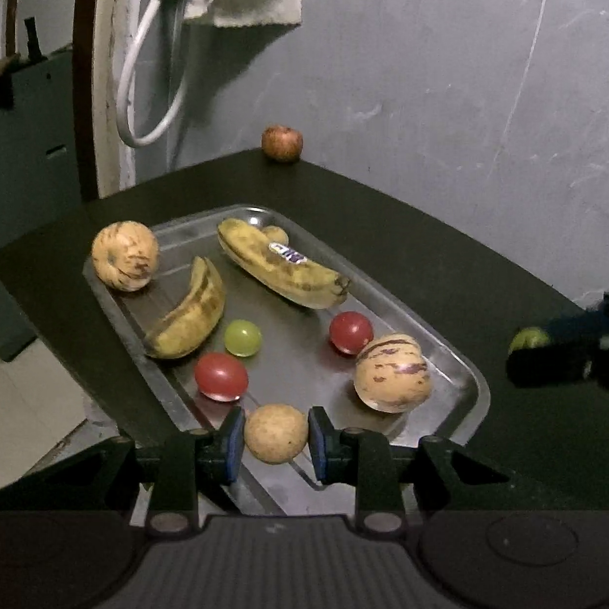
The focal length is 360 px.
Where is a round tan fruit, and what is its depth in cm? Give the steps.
Location: (275, 433)
Endpoints: (274, 464), (277, 403)
Size in the image = √((277 − 274)² + (464 − 403)²) = 61 px
Physical size ≈ 2.5 cm
Distance from the camera = focal length × physical size / size in the image = 360 × 2.5 / 61 = 14.8 cm
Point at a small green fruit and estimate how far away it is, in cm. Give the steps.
Location: (242, 338)
Endpoints: (223, 334), (261, 343)
Size in the image = √((261 − 223)² + (343 − 334)²) = 39 px
Physical size ≈ 2.6 cm
Distance from the camera = focal length × physical size / size in the image = 360 × 2.6 / 39 = 24.0 cm
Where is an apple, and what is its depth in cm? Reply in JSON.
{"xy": [282, 143], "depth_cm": 49.1}
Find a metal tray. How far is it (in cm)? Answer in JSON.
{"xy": [466, 369], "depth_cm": 25.6}
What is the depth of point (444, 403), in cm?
24.6
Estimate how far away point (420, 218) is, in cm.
46.9
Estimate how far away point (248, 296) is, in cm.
29.4
